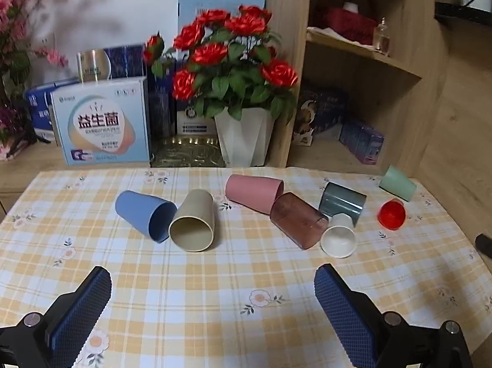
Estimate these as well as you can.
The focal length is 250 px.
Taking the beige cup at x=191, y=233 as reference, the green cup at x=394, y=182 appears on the right side in the photo.
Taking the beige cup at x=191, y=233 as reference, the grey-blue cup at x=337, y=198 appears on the right side in the photo.
